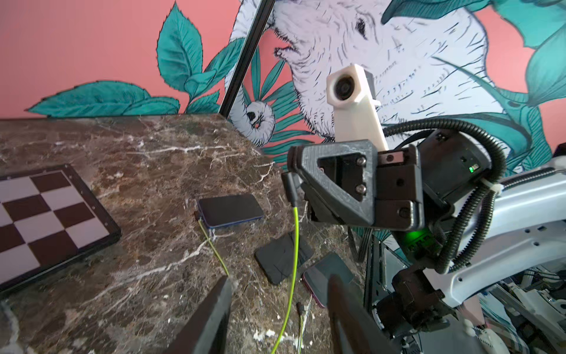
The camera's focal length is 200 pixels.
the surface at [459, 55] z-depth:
50.4 cm
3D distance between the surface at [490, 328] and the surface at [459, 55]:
77.0 cm
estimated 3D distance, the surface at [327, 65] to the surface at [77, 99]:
66.9 cm
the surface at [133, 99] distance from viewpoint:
53.7 cm
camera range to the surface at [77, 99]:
43.7 cm
